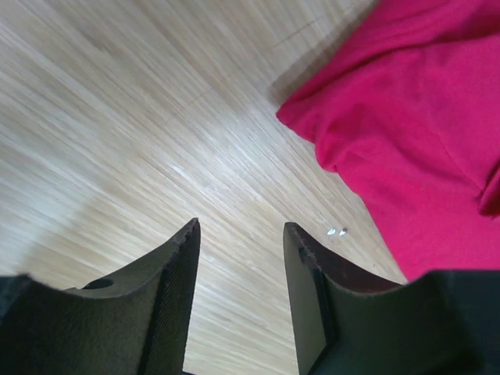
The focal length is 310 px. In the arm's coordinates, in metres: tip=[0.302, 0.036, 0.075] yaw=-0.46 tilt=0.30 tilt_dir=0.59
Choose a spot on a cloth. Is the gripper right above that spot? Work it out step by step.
Cloth: at (400, 113)
Where the gripper would land: (229, 161)
Error right in the picture ≈ 0.108 m
Error up in the picture ≈ 0.029 m
Picture right, in the arm's axes = (cos(yaw), sin(yaw)) = (cos(-0.46), sin(-0.46)) = (0.896, -0.444)
Picture up, in the arm's axes = (-sin(yaw), cos(yaw)) = (0.444, 0.896)
Move = error right × picture right + error up × picture up = 0.108 × (0.896, -0.444) + 0.029 × (0.444, 0.896) = (0.110, -0.022) m
New position = tip + move = (0.302, 0.036) + (0.110, -0.022) = (0.412, 0.014) m
Length of the move = √(0.110² + (-0.022)²) = 0.112 m
Lined up (within 0.02 m)? 0.112 ≥ 0.02, so no
